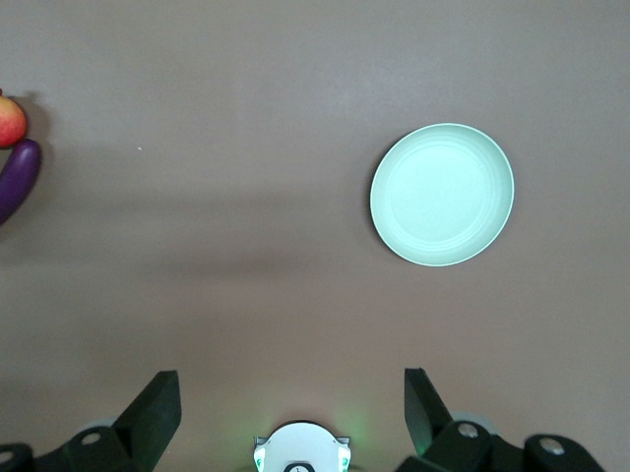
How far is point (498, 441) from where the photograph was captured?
105 millimetres

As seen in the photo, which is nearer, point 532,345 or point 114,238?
point 114,238

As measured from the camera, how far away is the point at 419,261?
62.4 centimetres

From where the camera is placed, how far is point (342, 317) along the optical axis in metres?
0.669

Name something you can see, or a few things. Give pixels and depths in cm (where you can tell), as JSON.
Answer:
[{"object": "green plate", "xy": [442, 194], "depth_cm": 60.7}, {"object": "eggplant", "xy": [17, 180], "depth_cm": 57.2}, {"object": "pomegranate", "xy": [9, 122]}, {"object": "brown table", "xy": [226, 295], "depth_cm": 66.1}]

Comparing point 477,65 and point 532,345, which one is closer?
point 477,65

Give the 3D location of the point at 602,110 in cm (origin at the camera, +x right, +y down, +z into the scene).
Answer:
(43.5, -19.4, 57.5)

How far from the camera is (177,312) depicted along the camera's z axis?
670mm

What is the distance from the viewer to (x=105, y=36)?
554 millimetres

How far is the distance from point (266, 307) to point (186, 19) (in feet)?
1.528

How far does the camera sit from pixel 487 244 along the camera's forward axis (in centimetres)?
60.7

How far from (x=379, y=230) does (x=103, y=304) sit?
49.6cm

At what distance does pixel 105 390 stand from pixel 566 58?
3.151 feet

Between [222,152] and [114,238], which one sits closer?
[222,152]

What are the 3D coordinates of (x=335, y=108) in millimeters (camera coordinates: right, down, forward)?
(27, -196, 578)

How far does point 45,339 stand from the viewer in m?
0.686

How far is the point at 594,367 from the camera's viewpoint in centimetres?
69.2

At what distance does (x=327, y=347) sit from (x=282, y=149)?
1.164ft
